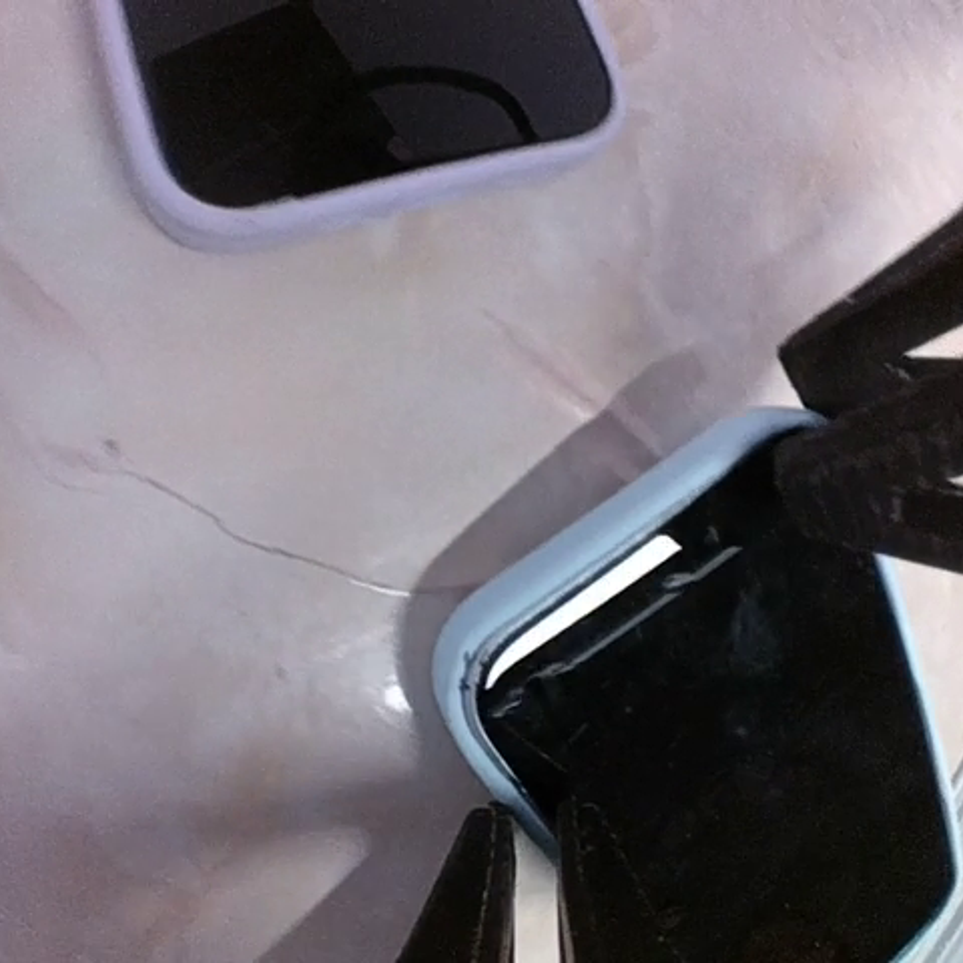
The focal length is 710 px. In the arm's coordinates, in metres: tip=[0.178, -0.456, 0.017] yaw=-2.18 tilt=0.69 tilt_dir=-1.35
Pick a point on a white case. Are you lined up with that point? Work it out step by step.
White case: pixel (203, 225)
Spot straight below the gripper: (532, 833)
Error right in the picture ≈ -0.043 m
Error up in the picture ≈ 0.082 m
Picture right, in the arm's axes = (cos(yaw), sin(yaw)) = (cos(-2.18), sin(-2.18)) = (-0.572, -0.820)
Picture up, in the arm's axes = (-sin(yaw), cos(yaw)) = (0.820, -0.572)
Move = error right * picture right + error up * picture up = -0.043 * (-0.572, -0.820) + 0.082 * (0.820, -0.572) = (0.092, -0.012) m
Target = tip + move = (0.178, -0.456) + (0.092, -0.012) = (0.270, -0.468) m
Distance to move = sqrt(0.092^2 + (-0.012)^2) = 0.093 m
Lined up (within 0.02 m)? 0.093 >= 0.02, so no
